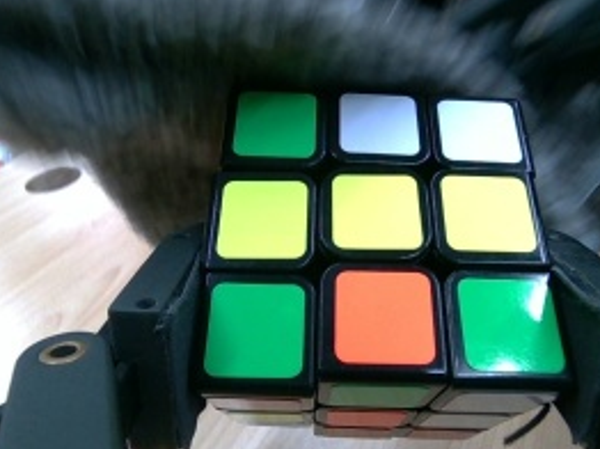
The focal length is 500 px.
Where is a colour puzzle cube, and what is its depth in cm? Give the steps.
Pixel: (379, 335)
Opposite edges: (204, 264), (548, 264)
Apparent size = 548 - 204 = 344 px
Actual size ≈ 5.9 cm
Distance = focal length × actual size / apparent size = 500 × 5.9 / 344 = 8.6 cm
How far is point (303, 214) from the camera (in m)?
0.089
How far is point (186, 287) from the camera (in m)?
0.080
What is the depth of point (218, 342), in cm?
8.1
